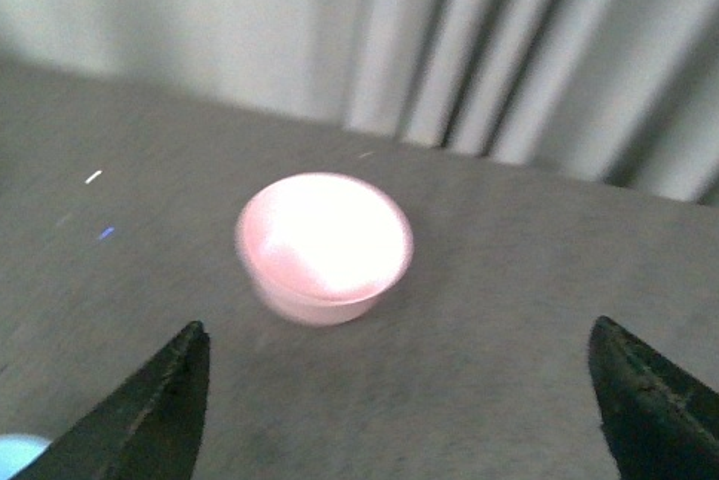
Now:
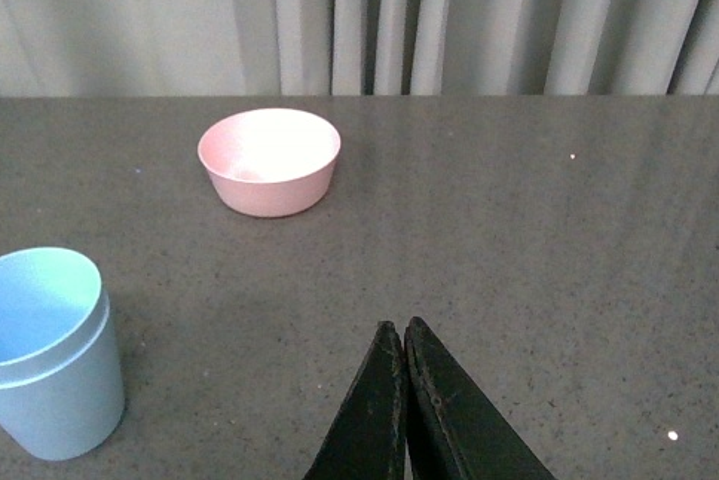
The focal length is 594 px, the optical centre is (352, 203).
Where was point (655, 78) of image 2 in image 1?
out of view
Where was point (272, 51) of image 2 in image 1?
[346, 79]
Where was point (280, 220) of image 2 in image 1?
[318, 330]
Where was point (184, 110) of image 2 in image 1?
[232, 126]
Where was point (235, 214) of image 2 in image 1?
[267, 310]
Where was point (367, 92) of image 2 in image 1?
[441, 144]
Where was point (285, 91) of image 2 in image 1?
[349, 126]
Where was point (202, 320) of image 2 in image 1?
[209, 469]
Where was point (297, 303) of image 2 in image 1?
[321, 467]
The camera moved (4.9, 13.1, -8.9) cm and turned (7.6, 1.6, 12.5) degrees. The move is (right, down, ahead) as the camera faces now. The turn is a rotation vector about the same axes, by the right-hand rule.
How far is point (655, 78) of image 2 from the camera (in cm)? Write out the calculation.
Match in image 1: out of view, so can't triangulate
Depth ~ 67.0 cm
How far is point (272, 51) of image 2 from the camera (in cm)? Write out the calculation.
Match in image 1: (346, 79)
Lens distortion: small
Without the rotation = (346, 79) rotated by (-7.6, -1.6, -12.5) degrees = (312, 165)
Disparity in y = 165 - 51 = 114 px
Pixels from centre = 165 - 203 = -38 px
Depth = (focal length * move down - pixels from centre * move ahead) / disparity = (594 * 13.1 - (-38) * (-8.9)) / 114 = (7781.4 - 338.2) / 114 = 7443.2 / 114 = 65.3 cm
